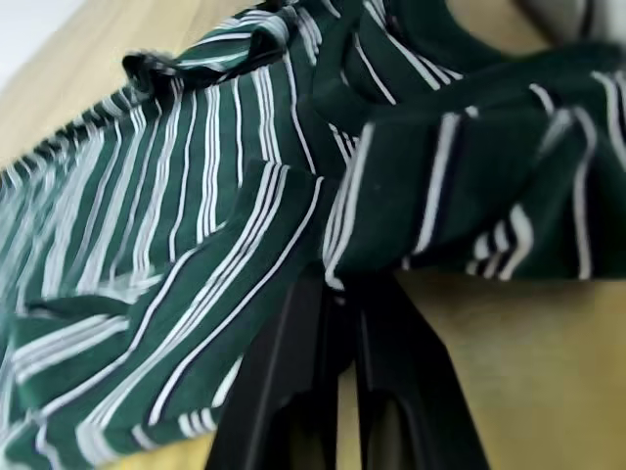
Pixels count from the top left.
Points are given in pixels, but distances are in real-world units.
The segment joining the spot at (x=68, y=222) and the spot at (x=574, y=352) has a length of 32.1 centimeters.
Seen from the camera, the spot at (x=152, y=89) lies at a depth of 25.8 centimeters.
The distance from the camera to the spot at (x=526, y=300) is 10.7 centimeters.
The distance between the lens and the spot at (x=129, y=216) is 20.5 centimeters.
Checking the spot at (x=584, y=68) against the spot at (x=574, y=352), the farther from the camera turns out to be the spot at (x=584, y=68).
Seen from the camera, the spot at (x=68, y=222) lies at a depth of 23.6 centimeters.
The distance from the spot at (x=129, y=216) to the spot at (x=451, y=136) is 21.0 centimeters.
